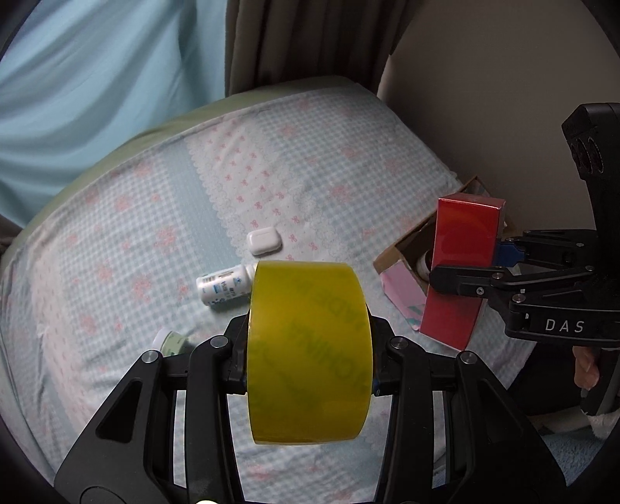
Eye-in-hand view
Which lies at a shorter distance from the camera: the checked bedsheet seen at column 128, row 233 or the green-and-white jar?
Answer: green-and-white jar
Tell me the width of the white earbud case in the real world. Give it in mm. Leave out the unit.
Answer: 60
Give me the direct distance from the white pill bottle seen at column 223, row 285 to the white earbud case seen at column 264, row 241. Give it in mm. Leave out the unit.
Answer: 109
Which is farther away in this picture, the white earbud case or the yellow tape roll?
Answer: white earbud case
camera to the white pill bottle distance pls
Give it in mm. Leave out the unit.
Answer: 345
